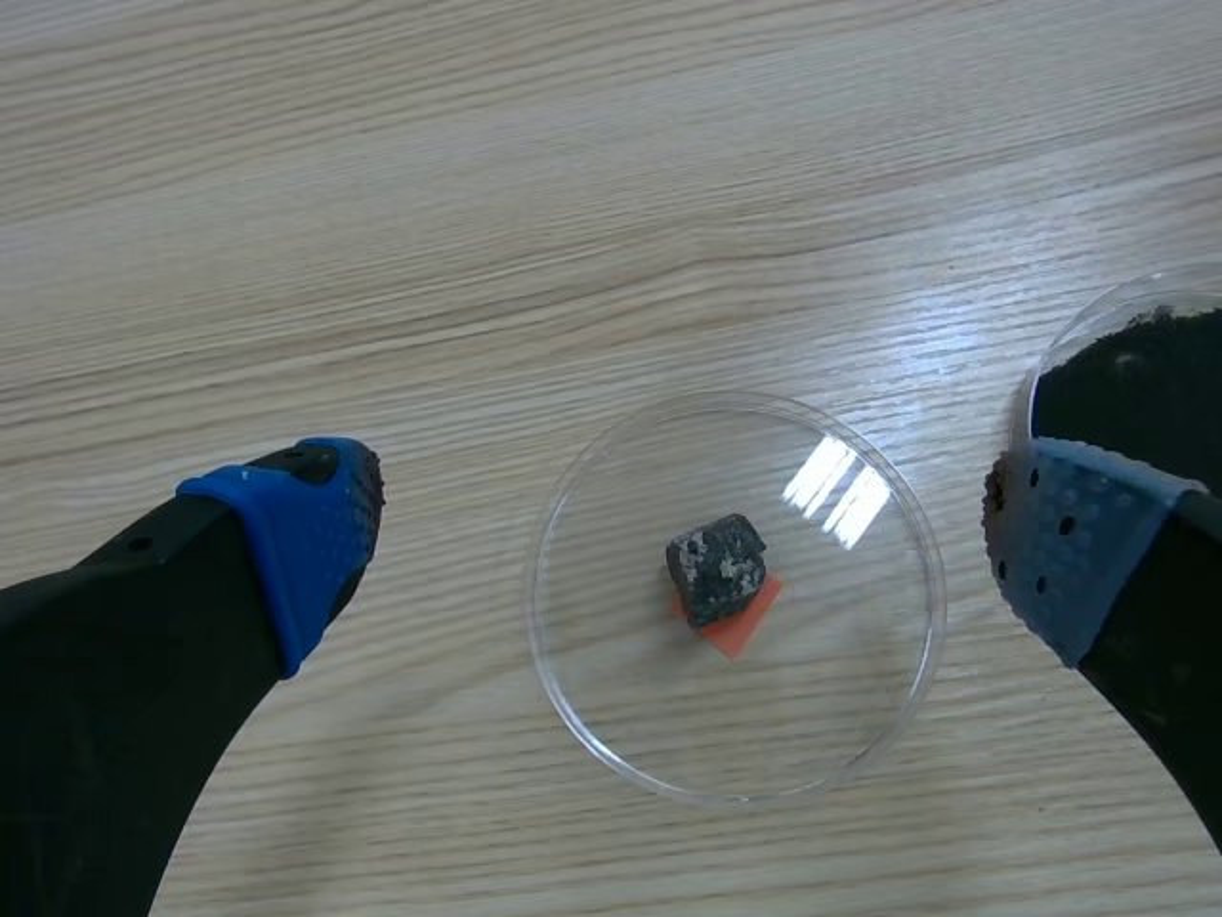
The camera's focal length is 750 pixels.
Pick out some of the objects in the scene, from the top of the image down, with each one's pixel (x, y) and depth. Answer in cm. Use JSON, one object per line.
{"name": "clear petri dish", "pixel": [1188, 291], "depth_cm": 18.4}
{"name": "black powder", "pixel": [1150, 390], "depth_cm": 17.5}
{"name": "black rock", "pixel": [716, 570], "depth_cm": 16.2}
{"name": "orange paper square", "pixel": [730, 637], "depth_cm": 17.2}
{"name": "clear petri dish", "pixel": [844, 658], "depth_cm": 16.8}

